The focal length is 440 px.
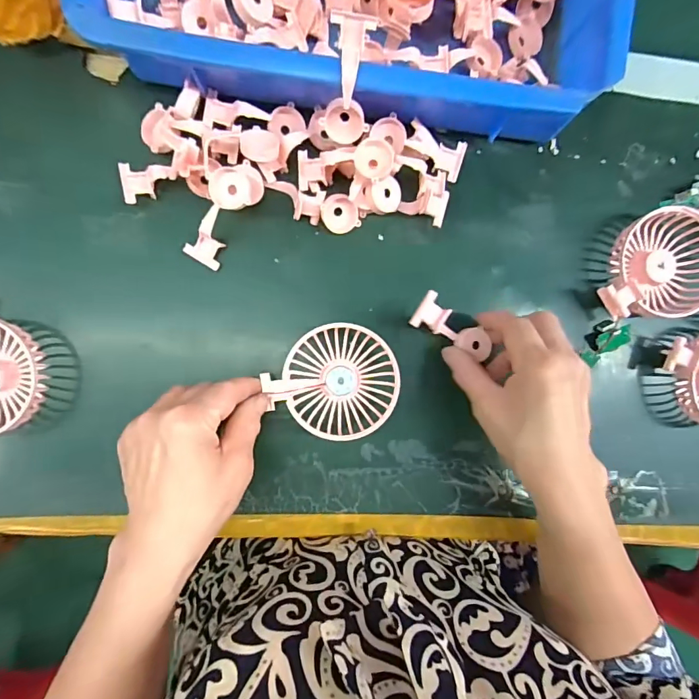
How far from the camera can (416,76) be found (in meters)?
0.351

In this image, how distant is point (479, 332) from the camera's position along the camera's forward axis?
355 mm

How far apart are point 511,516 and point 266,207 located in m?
0.336

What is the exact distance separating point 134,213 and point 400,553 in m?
0.336

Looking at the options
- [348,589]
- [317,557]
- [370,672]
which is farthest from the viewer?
[317,557]

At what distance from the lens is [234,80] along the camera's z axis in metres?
0.352

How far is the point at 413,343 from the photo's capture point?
0.372 metres

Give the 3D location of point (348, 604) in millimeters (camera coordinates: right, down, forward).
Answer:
(0, 166, 276)

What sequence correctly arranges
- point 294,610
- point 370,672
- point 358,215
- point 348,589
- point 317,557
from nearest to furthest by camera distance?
point 370,672 → point 294,610 → point 348,589 → point 317,557 → point 358,215

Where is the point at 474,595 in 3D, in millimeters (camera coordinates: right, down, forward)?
(87, 172, 294)

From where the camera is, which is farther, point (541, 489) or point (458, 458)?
point (458, 458)

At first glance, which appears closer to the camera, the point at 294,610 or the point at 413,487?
the point at 294,610

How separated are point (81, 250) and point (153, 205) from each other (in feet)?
0.216

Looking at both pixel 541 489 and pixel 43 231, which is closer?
pixel 541 489

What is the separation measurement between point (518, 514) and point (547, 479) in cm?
10.9

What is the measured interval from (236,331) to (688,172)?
417 millimetres

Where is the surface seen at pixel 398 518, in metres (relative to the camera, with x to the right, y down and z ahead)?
(0.044, 0.150, 0.380)

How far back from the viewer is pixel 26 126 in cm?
36.1

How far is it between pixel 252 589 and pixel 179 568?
7.1 cm

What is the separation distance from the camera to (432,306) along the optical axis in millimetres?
334

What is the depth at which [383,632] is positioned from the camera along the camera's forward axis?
0.831 ft

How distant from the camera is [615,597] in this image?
0.296m

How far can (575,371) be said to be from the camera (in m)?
0.284
